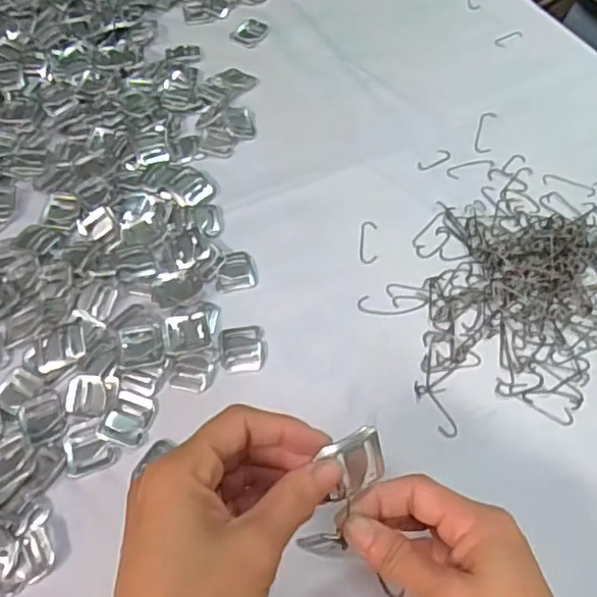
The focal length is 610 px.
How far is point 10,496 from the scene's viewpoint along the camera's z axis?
37.1 cm

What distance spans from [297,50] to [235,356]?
0.349 meters

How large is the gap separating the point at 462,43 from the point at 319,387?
1.338 ft

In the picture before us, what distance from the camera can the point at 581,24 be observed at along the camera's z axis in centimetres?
147.2

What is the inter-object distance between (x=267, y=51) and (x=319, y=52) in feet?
0.174

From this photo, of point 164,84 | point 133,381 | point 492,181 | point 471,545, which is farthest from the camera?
point 164,84

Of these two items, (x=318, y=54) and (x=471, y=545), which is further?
(x=318, y=54)

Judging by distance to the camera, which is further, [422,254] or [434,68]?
[434,68]

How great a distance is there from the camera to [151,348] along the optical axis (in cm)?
42.5

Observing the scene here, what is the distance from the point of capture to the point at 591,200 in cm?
49.4

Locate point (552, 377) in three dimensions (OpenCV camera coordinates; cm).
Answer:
(17.1, 5.3, 41.0)

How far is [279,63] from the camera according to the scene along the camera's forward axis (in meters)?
0.605

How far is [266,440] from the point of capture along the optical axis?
260 mm

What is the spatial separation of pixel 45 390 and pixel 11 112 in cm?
29.9

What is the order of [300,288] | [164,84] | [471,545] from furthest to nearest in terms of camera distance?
[164,84] → [300,288] → [471,545]

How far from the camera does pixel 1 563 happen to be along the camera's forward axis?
349 mm

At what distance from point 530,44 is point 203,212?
0.376 meters

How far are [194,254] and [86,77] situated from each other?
9.67 inches

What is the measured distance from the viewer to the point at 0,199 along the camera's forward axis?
51.3 cm

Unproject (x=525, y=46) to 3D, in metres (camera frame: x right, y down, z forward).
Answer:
(0.225, -0.250, 0.604)

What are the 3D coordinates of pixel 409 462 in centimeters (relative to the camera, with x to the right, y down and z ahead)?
(6.9, 10.2, 38.1)

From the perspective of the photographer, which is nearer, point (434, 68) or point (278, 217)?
point (278, 217)

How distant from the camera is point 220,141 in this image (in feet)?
1.799
